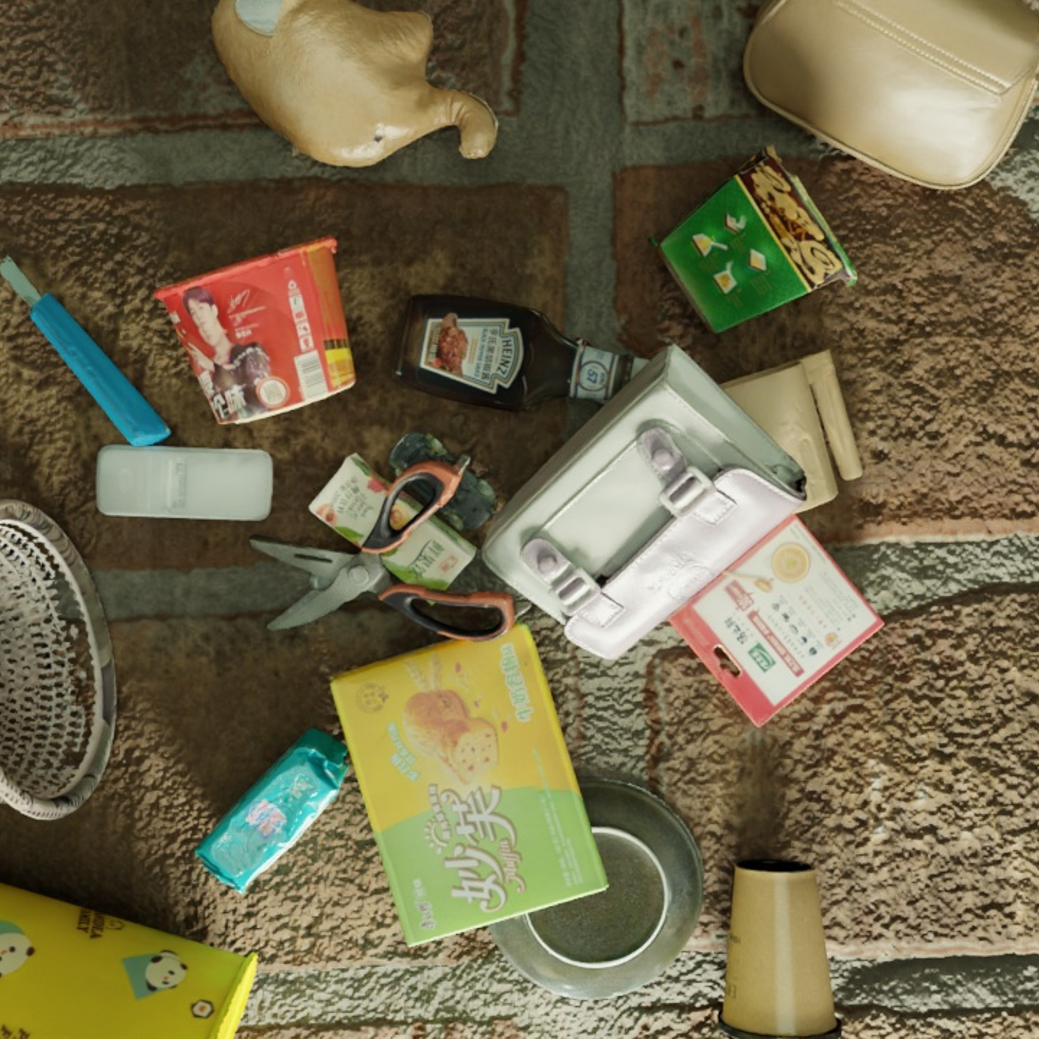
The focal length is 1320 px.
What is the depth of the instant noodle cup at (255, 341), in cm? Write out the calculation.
Opposite edges: (155, 296), (337, 241)
True span ≈ 13.9 cm
Span in pixels = √((337 − 155)² + (296 − 241)²) = 190 px
Depth = focal length × true span / span in pixels = 1320 × 13.9 / 190 = 96.6 cm
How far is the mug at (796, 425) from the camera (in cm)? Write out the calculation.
Opposite edges: (775, 367), (820, 506)
True span ≈ 11.1 cm
Span in pixels = √((820 − 775)² + (506 − 367)²) = 146 px
Depth = focal length × true span / span in pixels = 1320 × 11.1 / 146 = 100.4 cm
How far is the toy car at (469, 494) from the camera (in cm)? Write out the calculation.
Opposite edges: (397, 441), (488, 521)
True span ≈ 9.3 cm
Span in pixels = √((488 − 397)² + (521 − 441)²) = 121 px
Depth = focal length × true span / span in pixels = 1320 × 9.3 / 121 = 101.5 cm
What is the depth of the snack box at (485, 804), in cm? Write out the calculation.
Opposite edges: (427, 645), (508, 918)
True span ≈ 21.6 cm
Span in pixels = √((508 − 427)² + (918 − 645)²) = 285 px
Depth = focal length × true span / span in pixels = 1320 × 21.6 / 285 = 100.0 cm
